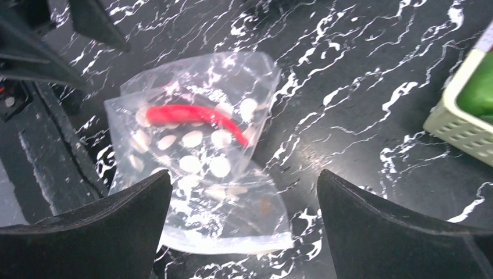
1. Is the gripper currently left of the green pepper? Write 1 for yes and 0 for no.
1
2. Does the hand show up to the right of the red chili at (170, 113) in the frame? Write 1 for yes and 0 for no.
1
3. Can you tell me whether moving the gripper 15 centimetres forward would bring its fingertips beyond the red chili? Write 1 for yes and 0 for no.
0
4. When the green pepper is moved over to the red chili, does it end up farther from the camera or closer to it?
Farther.
